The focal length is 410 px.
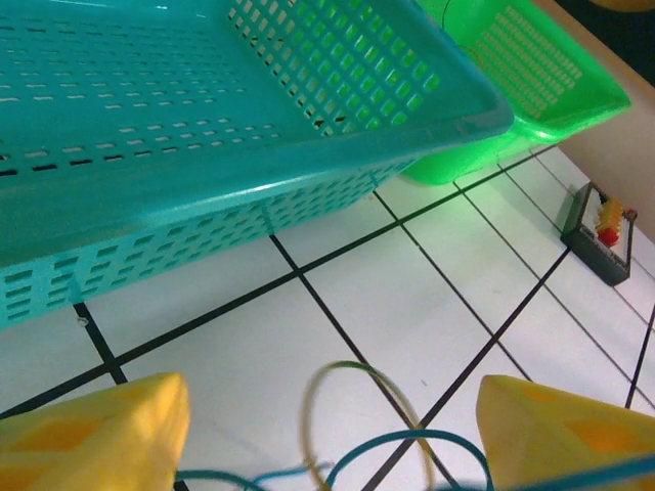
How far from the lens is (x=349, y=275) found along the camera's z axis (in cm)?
23.7

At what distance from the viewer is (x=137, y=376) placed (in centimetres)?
15.5

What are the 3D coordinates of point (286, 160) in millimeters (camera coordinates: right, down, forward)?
(-10, -22, 100)

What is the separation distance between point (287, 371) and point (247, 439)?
34mm

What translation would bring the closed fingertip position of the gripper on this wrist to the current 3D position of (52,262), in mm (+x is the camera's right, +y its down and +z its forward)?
(-71, -30, 8)

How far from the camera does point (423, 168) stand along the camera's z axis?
1.010 ft

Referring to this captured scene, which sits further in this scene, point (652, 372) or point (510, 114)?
point (652, 372)

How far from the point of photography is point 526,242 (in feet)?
1.176

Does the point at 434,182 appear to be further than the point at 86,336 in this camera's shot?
Yes

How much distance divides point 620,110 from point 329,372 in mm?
401

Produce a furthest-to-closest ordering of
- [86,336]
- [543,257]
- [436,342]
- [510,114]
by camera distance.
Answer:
[543,257], [436,342], [510,114], [86,336]

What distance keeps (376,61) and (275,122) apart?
0.257ft

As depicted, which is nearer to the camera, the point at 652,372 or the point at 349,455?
the point at 349,455

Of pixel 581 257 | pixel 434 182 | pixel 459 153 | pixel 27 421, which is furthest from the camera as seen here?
pixel 581 257

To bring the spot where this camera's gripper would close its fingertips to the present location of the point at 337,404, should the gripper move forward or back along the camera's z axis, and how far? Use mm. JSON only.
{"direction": "forward", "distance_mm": 94}

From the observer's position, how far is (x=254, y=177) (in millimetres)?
92

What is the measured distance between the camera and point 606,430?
7.1 cm

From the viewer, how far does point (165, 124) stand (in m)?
0.232

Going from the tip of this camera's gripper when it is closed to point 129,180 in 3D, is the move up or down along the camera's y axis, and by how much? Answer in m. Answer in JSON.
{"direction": "up", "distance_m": 0.047}

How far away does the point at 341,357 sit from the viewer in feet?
0.666

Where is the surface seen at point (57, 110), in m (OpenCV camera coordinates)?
(-0.136, -0.070, 0.204)

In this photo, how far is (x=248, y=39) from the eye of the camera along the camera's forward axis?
0.296 meters

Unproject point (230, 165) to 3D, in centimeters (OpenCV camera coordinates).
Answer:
(-2.1, -1.9, 9.1)

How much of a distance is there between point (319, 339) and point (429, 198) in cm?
17.0

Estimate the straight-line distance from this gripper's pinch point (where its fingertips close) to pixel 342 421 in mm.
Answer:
101

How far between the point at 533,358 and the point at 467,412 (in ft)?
0.275

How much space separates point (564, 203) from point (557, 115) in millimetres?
125
